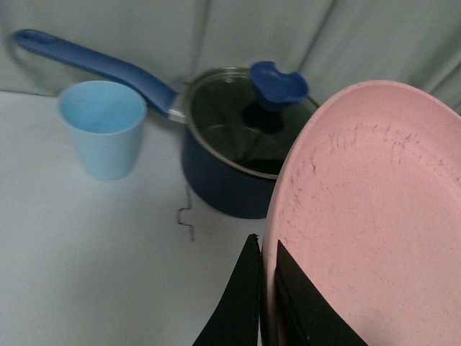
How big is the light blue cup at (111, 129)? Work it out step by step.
Real size ≈ 10.1 cm
Opposite edges: (90, 81), (130, 171)
Size in pixels = √((130 − 90)² + (171 − 81)²) = 98 px
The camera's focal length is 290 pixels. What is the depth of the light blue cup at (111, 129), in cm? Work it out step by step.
Depth = focal length × real size ÷ size in pixels = 290 × 10.1 ÷ 98 = 29.9 cm
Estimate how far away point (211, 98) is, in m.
0.32
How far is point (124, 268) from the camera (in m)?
0.27
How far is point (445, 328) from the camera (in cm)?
14.6
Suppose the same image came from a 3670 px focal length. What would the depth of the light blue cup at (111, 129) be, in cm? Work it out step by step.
Depth = focal length × real size ÷ size in pixels = 3670 × 10.1 ÷ 98 = 378.2 cm
